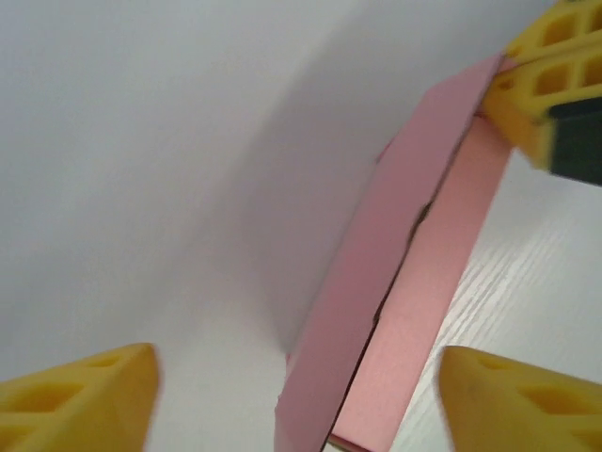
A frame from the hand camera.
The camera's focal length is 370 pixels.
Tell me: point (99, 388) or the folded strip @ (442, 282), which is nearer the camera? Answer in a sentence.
Of point (99, 388) and the folded strip @ (442, 282), the one in front from the camera's view is point (99, 388).
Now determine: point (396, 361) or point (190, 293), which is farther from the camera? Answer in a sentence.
Between point (396, 361) and point (190, 293), the greater distance from the camera belongs to point (190, 293).
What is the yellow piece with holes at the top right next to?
It is next to the upper end of the pink folded piece.
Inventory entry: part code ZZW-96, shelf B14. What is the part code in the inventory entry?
The part code is ZZW-96.
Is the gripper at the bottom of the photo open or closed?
The gripper is open, with its two fingers spread apart.
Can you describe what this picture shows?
A pink folded piece that looks like card is seen against a pale background, with yellow gripper fingers at the lower left and right and another yellow piece with a dark part at the top right.
